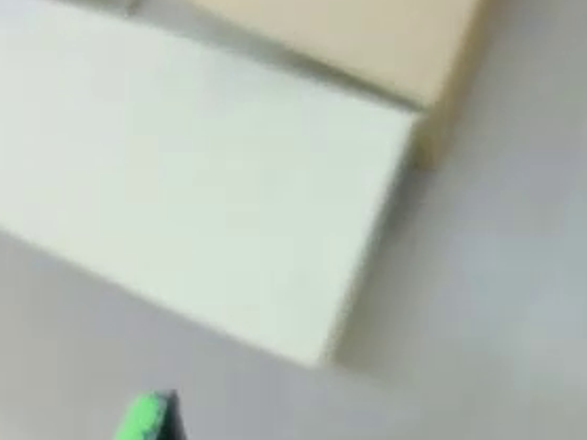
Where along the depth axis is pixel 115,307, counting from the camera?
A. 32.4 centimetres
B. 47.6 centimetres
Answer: B. 47.6 centimetres
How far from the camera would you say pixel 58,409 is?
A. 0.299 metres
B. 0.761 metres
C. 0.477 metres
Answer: C. 0.477 metres
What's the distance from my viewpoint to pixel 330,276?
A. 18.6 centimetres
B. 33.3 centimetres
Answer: B. 33.3 centimetres
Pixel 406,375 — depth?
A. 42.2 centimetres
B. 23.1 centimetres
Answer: A. 42.2 centimetres
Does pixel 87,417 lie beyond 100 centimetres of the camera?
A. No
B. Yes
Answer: A. No
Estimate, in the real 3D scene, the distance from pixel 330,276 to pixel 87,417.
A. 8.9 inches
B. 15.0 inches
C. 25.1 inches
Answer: A. 8.9 inches
